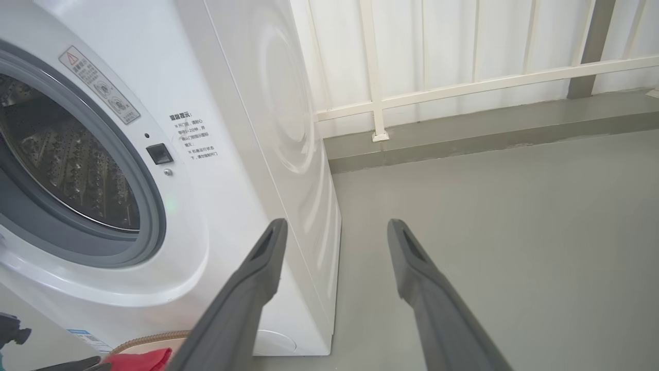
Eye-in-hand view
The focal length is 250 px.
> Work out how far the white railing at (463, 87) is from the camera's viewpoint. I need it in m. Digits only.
0.919
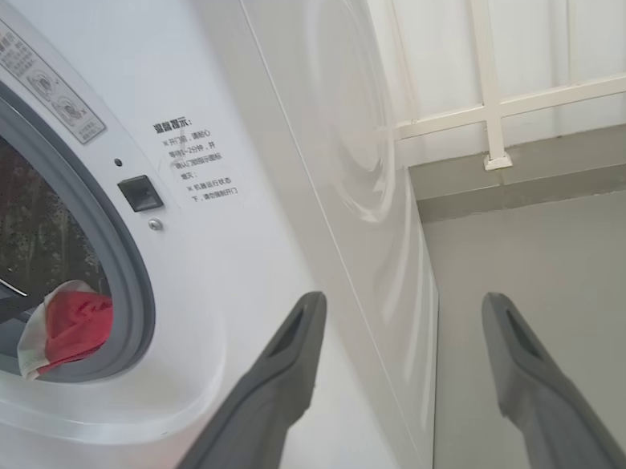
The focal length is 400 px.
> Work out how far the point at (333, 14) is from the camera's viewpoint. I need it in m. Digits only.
0.350
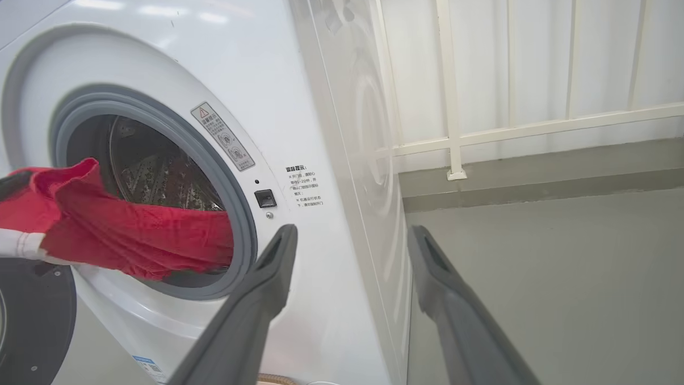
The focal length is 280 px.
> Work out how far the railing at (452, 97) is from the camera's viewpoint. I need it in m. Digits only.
0.888
